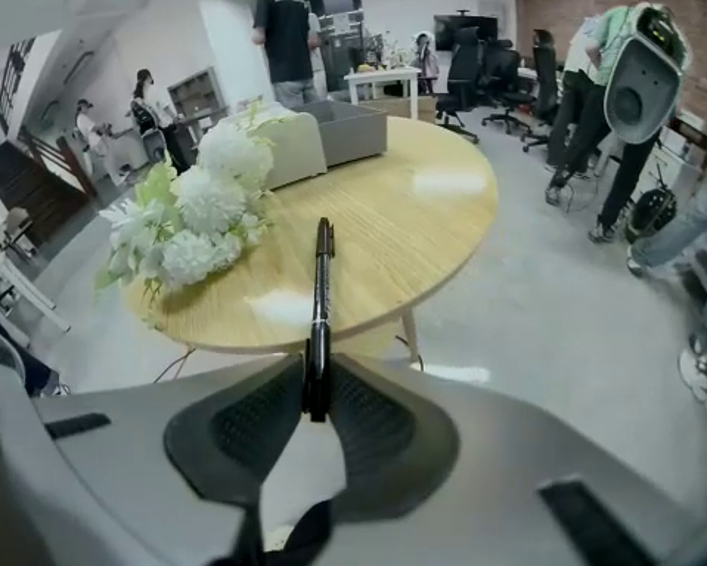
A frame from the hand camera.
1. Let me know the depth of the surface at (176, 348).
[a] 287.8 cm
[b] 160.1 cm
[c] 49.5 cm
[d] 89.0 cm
d
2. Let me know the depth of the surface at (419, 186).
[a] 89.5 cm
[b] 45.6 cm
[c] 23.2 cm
c
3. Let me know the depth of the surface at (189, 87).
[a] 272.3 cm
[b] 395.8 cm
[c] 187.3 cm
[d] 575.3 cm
c
